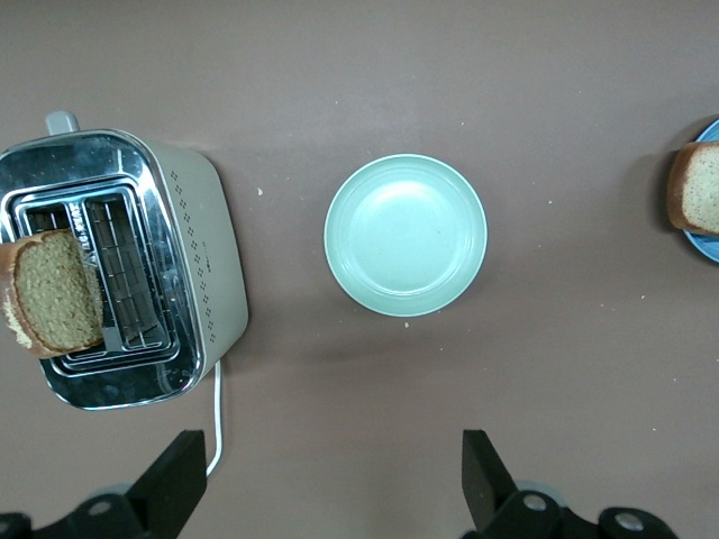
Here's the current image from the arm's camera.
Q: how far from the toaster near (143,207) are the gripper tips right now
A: Approx. 29.3 cm
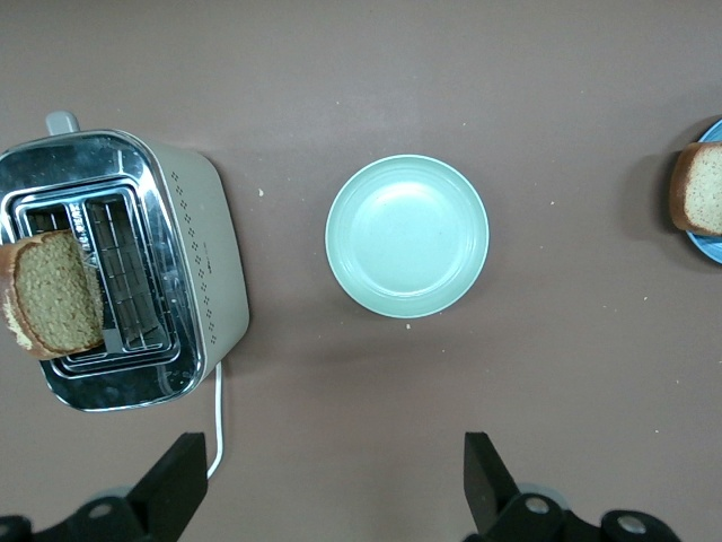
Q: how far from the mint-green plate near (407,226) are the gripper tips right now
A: Approx. 40.4 cm
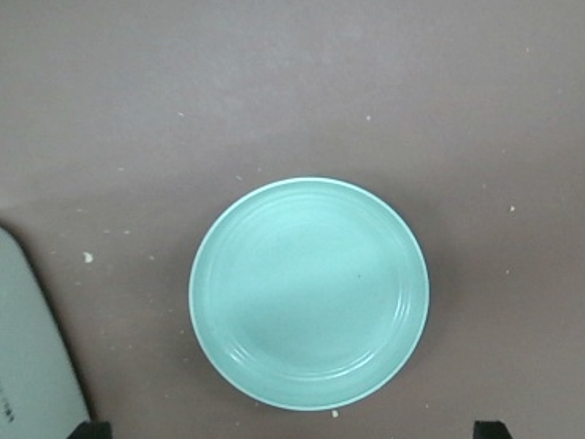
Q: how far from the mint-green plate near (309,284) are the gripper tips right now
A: Approx. 35.5 cm
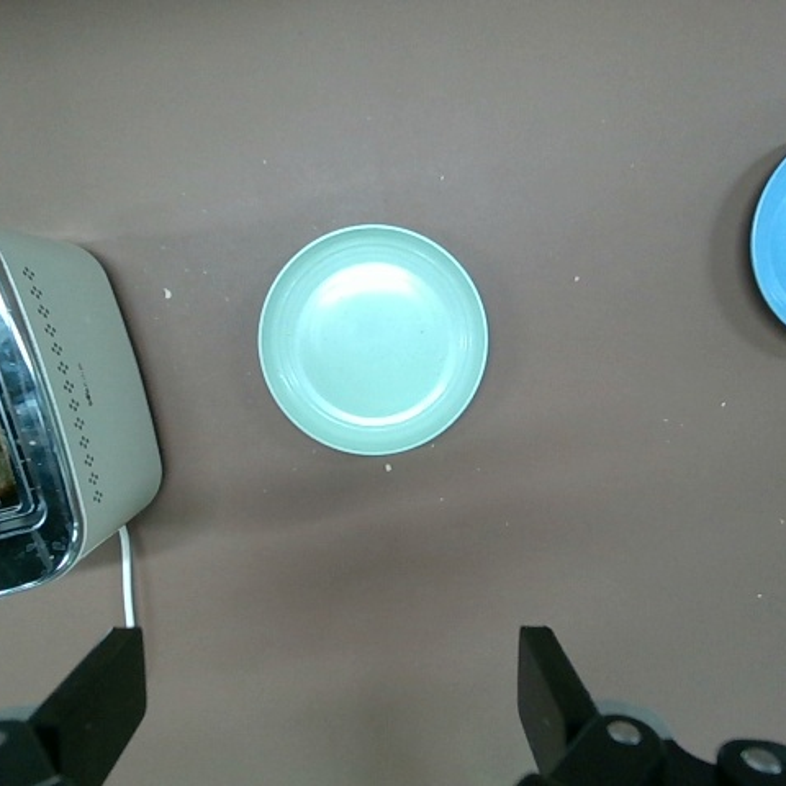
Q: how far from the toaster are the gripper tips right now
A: Approx. 35.1 cm
